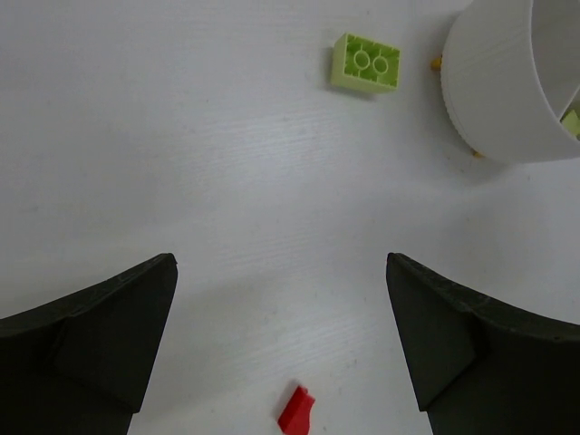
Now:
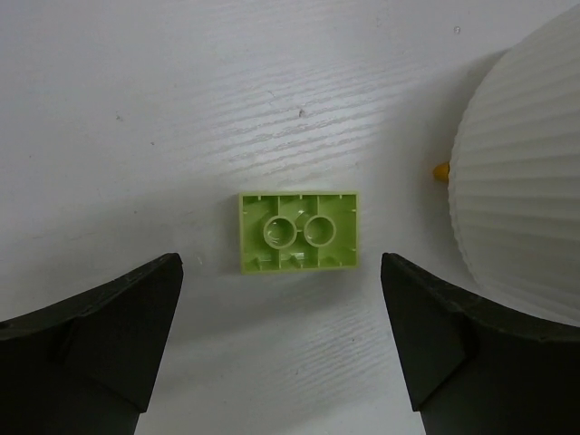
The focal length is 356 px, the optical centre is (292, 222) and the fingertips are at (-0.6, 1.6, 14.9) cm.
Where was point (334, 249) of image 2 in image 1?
[386, 78]
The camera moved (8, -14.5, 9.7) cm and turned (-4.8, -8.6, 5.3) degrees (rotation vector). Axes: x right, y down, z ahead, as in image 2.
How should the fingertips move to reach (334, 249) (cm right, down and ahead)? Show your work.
Same point in image 1: (386, 78)
Lens distortion: small
Without the rotation = (386, 78) rotated by (4.8, 8.6, -5.3) degrees = (434, 22)
Parallax in y = 22 - 249 = -227 px
Pixels from centre = 22 - 222 = -200 px
Depth = (focal length * move down - pixels from centre * move ahead) / parallax = (356 * (-14.5) - (-200) * 9.7) / (-227) = (-5162 - (-1940)) / (-227) = -3222 / (-227) = 14.2 cm
Right of the camera = (x - centre x) * depth / focal length = (334 - 292) * 14.2 / 356 = 1.7 cm
Down from the camera = (y - centre y) * depth / focal length = (249 - 222) * 14.2 / 356 = 1.1 cm
From the fingertips = (right, down, depth) - fingertips = (1.7, 1.1, 14.2) - (-0.6, 1.6, 14.9) = (2.3, -0.5, -0.7) cm
Is that point where the fingertips would close? maybe
